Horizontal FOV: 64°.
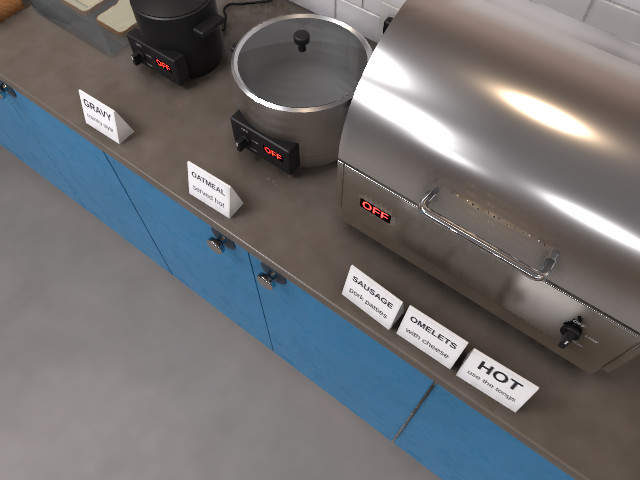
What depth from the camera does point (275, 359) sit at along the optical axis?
1.699m

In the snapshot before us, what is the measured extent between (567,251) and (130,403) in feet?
4.687

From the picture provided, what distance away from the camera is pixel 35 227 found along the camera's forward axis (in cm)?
196.1

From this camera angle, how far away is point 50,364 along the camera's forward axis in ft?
5.555

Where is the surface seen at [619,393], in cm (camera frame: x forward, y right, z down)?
(82.0, 47.7, 24.4)

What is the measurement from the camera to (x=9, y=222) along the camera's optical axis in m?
1.972

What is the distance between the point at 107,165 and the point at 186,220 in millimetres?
268

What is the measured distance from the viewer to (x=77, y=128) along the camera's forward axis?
1110 mm

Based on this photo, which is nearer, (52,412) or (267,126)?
(267,126)

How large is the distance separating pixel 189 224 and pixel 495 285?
0.693 metres

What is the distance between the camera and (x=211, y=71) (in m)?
1.194

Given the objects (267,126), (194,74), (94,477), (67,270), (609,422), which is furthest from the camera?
(67,270)

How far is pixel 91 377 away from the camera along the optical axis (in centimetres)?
167.1

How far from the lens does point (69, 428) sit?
1.592m

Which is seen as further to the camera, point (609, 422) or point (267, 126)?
point (267, 126)

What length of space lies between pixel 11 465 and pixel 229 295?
0.856m

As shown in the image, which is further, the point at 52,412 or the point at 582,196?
the point at 52,412

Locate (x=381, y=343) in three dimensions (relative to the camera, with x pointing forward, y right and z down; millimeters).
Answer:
(884, 105, 177)

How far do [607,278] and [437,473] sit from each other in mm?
962

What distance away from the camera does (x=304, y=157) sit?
1011 mm

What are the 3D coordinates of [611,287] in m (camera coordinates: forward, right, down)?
(0.642, 0.363, 0.059)

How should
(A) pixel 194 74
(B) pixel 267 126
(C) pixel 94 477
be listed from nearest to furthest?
(B) pixel 267 126, (A) pixel 194 74, (C) pixel 94 477

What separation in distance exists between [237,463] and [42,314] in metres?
0.858
